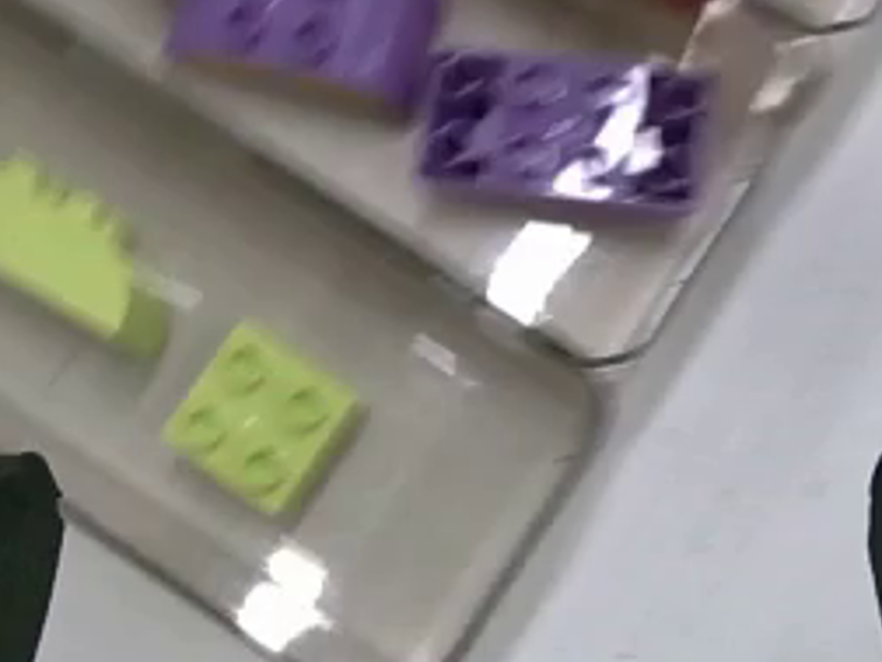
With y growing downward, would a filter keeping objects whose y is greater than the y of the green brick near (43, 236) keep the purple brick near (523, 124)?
no
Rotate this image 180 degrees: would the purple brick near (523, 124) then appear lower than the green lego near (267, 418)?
yes
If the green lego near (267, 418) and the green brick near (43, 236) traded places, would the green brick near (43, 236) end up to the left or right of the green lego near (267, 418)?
right
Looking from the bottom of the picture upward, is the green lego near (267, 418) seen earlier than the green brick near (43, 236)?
yes
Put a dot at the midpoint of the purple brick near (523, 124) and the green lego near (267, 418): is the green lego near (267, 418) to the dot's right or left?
left
